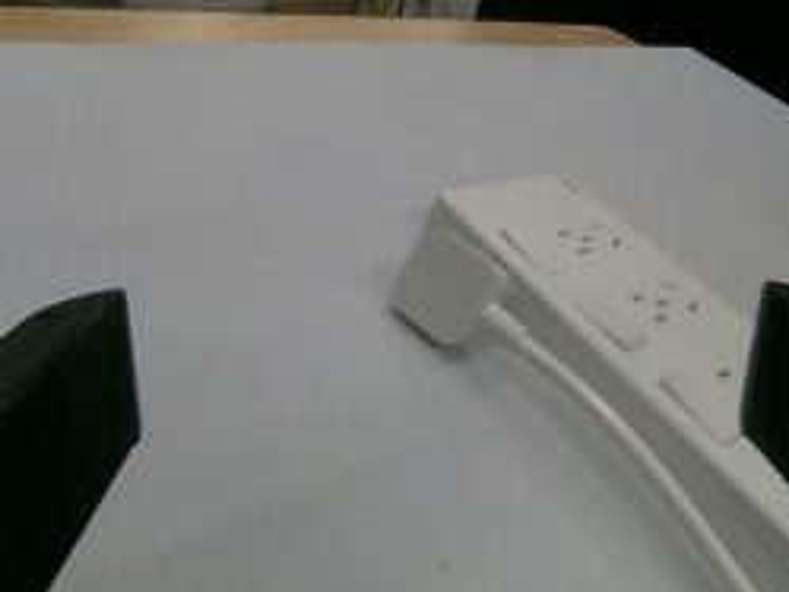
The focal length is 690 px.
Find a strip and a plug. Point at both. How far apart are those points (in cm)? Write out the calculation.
Strip: pixel (647, 324), depth ≈ 26.5 cm
Plug: pixel (451, 283), depth ≈ 25.3 cm
Gap across the image ≈ 8.0 cm
Depth gap = 26.5 − 25.3 = 1.2 cm
Total distance = √(gap across the image² + depth gap²) = √(8.0² + 1.2²) = 8.1 cm
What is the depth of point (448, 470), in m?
0.217
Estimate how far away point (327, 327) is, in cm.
25.3
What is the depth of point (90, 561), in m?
0.168
